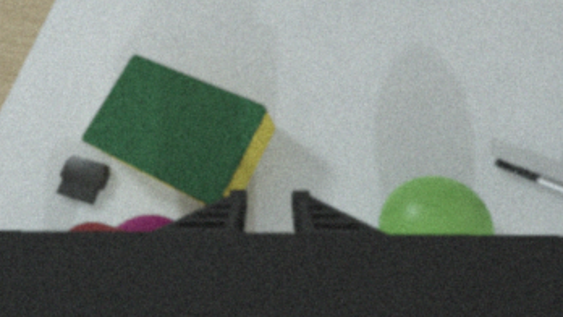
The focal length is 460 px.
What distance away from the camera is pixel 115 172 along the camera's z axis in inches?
12.55

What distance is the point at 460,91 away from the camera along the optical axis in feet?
0.959

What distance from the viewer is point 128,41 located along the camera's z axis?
351mm

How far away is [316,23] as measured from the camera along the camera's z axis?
1.068ft

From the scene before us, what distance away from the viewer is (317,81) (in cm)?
31.2

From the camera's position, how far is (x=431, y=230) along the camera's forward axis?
21.8cm
